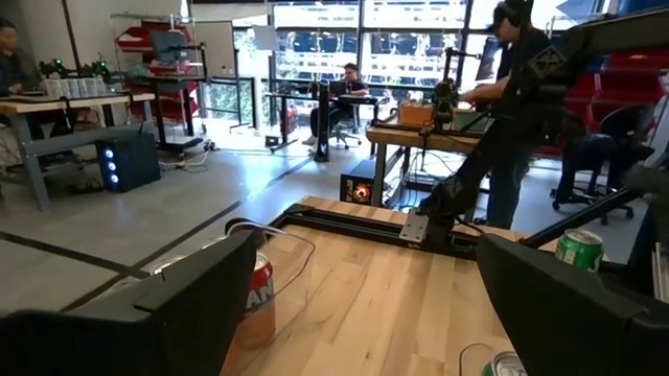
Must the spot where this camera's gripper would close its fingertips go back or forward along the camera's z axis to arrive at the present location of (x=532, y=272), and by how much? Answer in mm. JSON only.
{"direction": "back", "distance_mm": 29}

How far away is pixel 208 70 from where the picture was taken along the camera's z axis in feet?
14.30

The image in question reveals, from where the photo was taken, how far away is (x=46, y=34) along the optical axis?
11.153 ft

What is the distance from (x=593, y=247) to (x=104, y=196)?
142.85 inches

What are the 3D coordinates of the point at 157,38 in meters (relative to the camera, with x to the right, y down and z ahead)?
(-1.923, -1.633, 3.572)

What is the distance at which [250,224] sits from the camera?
0.75 m

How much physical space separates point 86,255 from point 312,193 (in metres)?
1.82

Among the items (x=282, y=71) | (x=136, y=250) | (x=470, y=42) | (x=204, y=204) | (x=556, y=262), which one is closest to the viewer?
(x=556, y=262)

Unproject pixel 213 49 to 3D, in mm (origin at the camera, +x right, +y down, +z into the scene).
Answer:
(-1578, -1803, 4281)

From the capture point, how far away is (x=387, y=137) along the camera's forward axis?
1809 mm

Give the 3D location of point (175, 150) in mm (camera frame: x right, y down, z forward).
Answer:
(-1971, -488, 4081)

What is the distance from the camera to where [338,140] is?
4.94 metres

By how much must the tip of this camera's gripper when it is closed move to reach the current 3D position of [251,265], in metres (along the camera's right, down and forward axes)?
(-0.036, 0.003, -0.008)

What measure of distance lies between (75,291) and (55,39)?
298.2 centimetres

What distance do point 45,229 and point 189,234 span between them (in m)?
1.08

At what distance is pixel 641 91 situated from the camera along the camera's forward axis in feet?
10.31

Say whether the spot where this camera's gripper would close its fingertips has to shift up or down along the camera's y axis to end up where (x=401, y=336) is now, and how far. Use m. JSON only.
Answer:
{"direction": "down", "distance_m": 0.200}

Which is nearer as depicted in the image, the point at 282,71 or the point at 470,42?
the point at 470,42

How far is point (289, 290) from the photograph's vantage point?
1.966 feet

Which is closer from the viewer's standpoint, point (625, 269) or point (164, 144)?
point (625, 269)

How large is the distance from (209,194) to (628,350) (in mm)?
3397

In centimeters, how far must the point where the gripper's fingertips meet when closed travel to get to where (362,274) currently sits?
56.5

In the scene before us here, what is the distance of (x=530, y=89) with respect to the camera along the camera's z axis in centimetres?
48.9

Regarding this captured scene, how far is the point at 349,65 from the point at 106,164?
2903mm

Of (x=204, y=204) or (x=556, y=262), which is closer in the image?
(x=556, y=262)

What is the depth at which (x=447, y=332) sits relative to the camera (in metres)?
0.52

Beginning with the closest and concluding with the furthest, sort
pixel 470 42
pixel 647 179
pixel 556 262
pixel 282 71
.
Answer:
pixel 556 262, pixel 647 179, pixel 470 42, pixel 282 71
